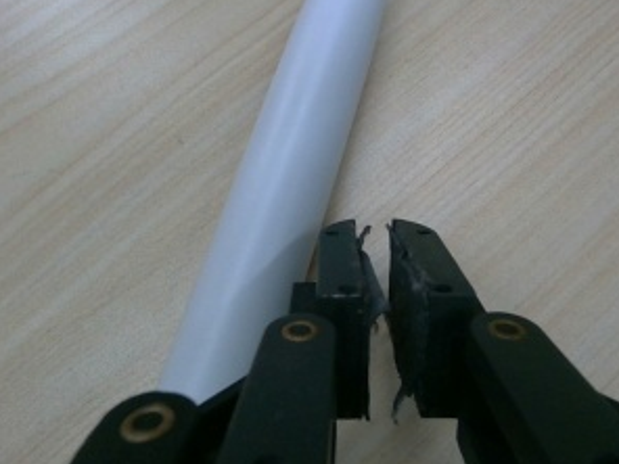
Prompt: depth from camera for the toothbrush handle @ (287, 174)
I need it in meters.
Response: 0.119 m.

Prompt: which is nearer, the point at (3, 149) or the point at (256, 143)
Response: The point at (256, 143).

Prompt: Does the gap between the lens and the point at (47, 387) exceed 0.06 m? (yes/no)
Response: Yes.

Prompt: Measure how far the point at (199, 285) and the point at (99, 356) are from each other. I need it in meters.
Response: 0.035 m.

